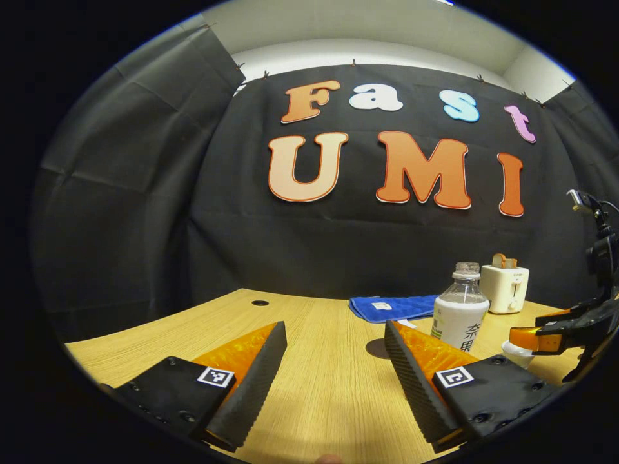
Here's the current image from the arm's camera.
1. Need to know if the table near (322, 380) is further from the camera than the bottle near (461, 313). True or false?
True
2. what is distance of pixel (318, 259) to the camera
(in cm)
69.2
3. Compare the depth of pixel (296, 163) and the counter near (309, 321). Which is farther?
pixel (296, 163)
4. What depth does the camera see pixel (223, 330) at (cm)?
38.1
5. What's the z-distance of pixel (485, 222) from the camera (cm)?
57.1
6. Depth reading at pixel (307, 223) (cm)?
69.8
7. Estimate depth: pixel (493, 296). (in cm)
41.1
